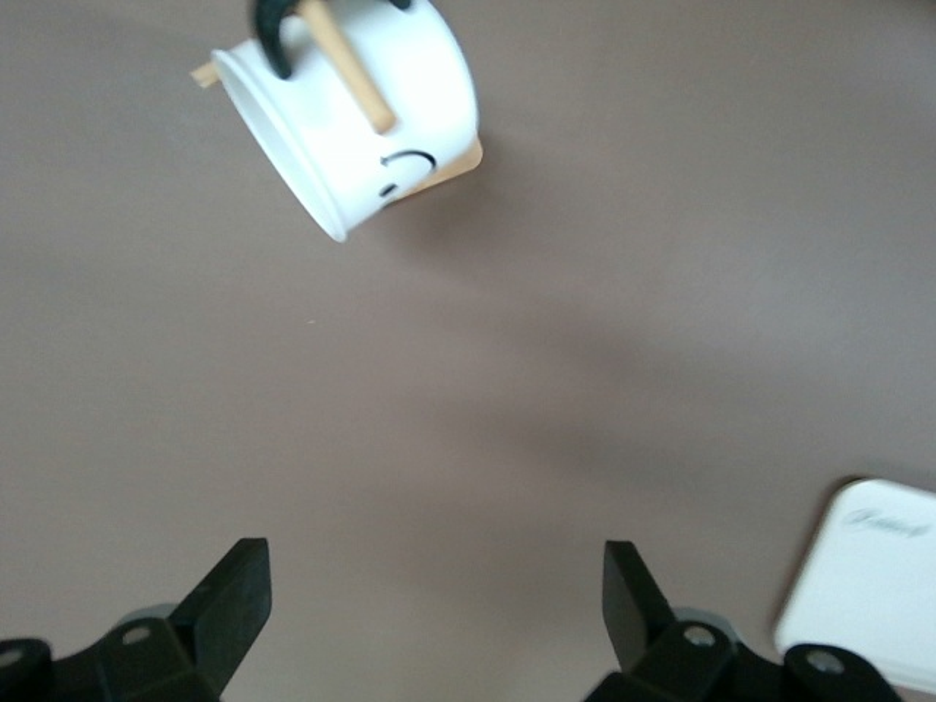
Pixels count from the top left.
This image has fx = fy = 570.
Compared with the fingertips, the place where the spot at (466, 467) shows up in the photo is higher.
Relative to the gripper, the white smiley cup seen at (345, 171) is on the left.
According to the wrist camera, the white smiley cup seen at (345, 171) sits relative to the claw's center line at 13 cm up.
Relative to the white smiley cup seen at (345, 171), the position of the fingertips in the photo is lower.
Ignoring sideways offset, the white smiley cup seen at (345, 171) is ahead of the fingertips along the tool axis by 9 cm.
